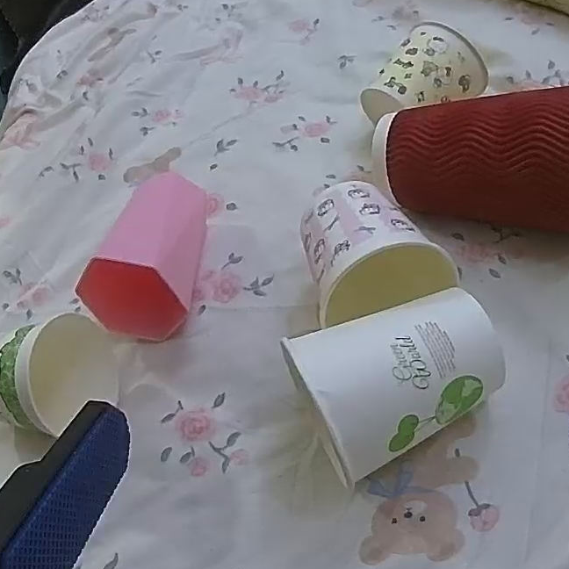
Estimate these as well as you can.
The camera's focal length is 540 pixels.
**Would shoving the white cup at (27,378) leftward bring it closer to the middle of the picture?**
no

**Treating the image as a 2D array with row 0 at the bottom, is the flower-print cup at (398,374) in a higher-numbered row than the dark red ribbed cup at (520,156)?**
no

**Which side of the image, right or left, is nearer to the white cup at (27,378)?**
left

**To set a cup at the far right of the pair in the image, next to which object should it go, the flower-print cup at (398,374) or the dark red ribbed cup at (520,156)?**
the dark red ribbed cup

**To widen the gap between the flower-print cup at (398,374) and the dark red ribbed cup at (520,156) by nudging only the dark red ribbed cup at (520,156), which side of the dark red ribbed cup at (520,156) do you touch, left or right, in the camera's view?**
left

